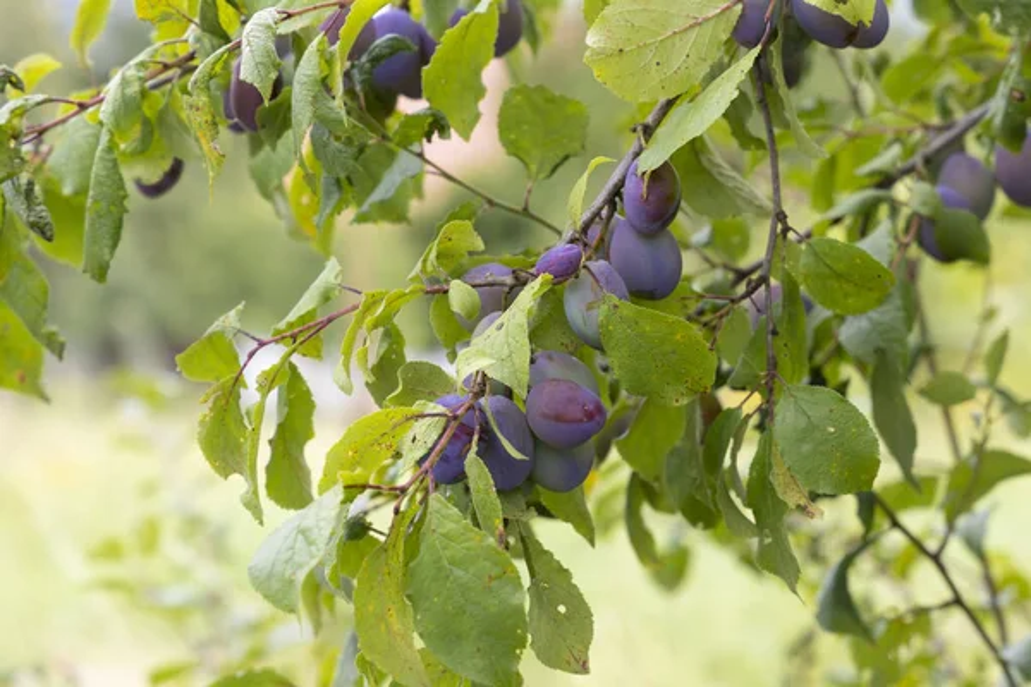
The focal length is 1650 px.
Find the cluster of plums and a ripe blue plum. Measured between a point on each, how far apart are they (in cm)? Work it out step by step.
Cluster of plums: pixel (530, 430), depth ≈ 67.8 cm
Ripe blue plum: pixel (497, 449), depth ≈ 66.2 cm
Gap across the image ≈ 1.5 cm
Depth gap = 67.8 - 66.2 = 1.6 cm
Distance = √(gap across the image² + depth gap²) = √(1.5² + 1.6²) = 2.2 cm
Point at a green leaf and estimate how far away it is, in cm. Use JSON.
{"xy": [103, 210], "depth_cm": 78.0}
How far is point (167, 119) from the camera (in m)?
0.853
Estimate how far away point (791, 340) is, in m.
0.794
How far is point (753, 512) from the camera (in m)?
0.739
